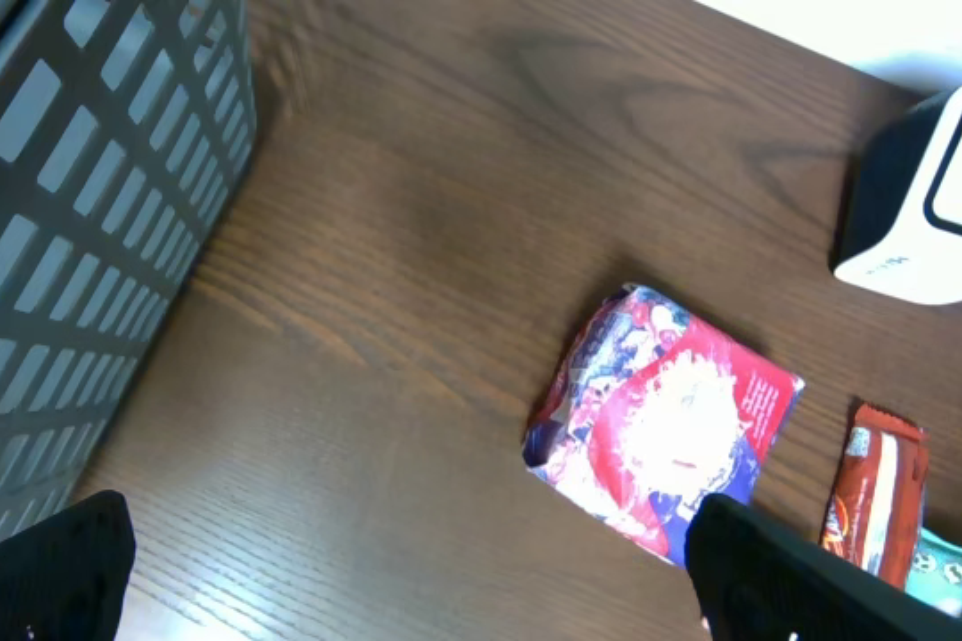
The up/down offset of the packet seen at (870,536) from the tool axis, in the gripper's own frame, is 21.1 cm down.
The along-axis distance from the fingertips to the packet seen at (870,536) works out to 19.7 cm.
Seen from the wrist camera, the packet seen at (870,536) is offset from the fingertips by 29.4 cm right.
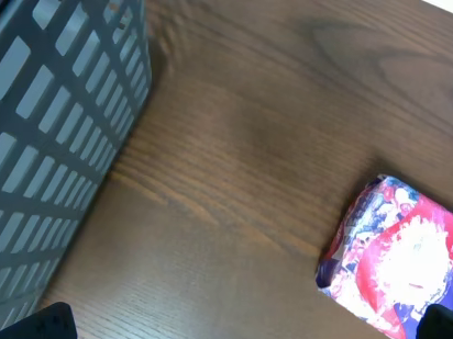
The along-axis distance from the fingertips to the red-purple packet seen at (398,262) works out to 19.3 cm.
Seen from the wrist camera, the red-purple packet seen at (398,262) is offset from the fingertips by 13.9 cm right.
